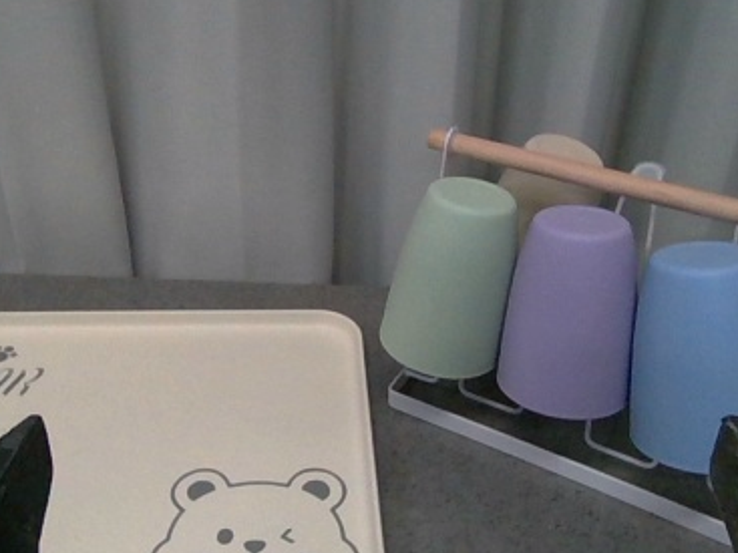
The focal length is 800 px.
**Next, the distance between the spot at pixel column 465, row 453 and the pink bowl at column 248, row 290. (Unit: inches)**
Not found.

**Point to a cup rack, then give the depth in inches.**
column 658, row 192, 18 inches

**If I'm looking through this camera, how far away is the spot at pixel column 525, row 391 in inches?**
18 inches.

